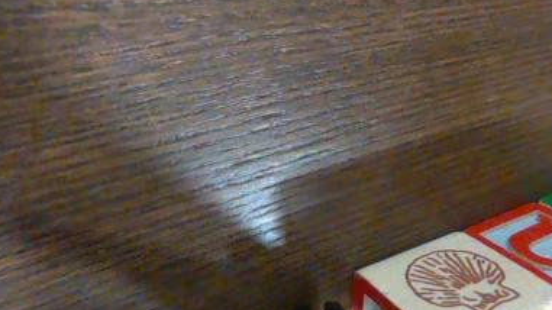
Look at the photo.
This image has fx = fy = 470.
Query: Is it the surface at (203, 26) or the surface at (464, 286) that's closer to the camera?
Result: the surface at (203, 26)
Query: What distance separates the surface at (364, 232) from the surface at (274, 126)?
Result: around 1.3in
Query: What's the distance from my viewpoint to the surface at (274, 126)?
Result: around 3.1in
Query: Estimate how far from the lens the surface at (364, 232) is.
Result: around 3.8in
Query: So how far away from us is the surface at (423, 18) in this picture?
Result: around 3.4in
